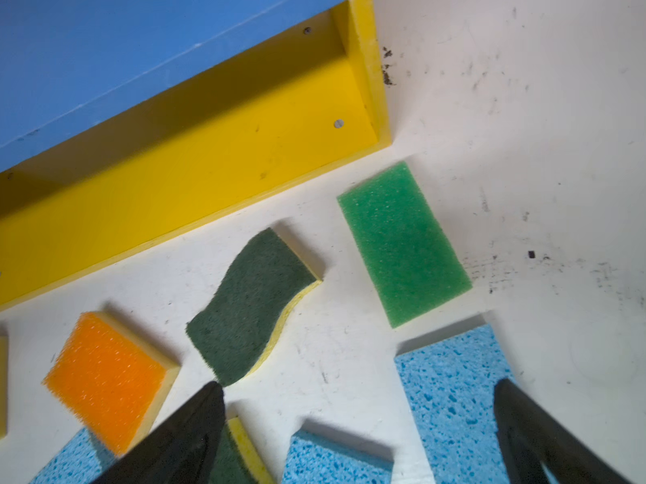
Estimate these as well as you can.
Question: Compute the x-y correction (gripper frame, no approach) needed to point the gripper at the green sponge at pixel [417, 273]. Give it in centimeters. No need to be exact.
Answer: right 5 cm and down 3 cm

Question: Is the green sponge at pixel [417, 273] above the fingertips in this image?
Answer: yes

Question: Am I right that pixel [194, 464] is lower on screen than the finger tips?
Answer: yes

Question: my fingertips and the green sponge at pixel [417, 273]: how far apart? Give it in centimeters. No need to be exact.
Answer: 13 cm

